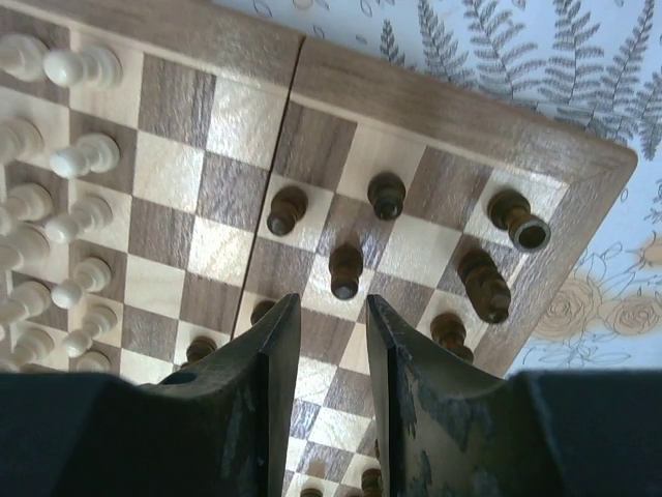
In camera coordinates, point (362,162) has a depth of 6.7 inches.
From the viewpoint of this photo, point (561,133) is 6.3 inches away.
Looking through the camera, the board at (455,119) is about 6.3 inches away.
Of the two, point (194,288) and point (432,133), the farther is point (194,288).
